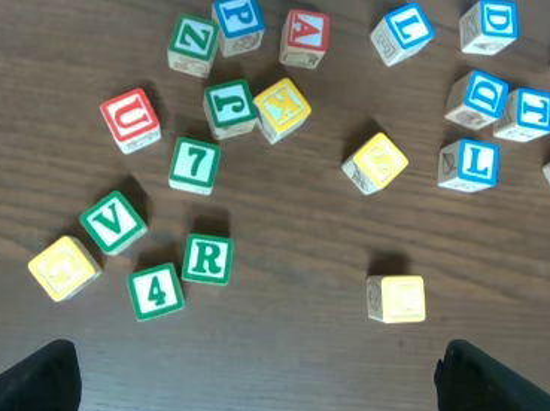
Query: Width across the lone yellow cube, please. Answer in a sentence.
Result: The real-world width of the lone yellow cube is close to 39 mm.
